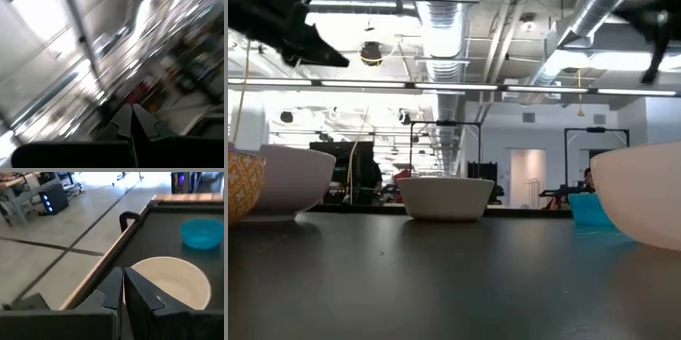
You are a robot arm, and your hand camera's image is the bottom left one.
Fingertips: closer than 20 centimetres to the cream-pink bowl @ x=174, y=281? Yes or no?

No.

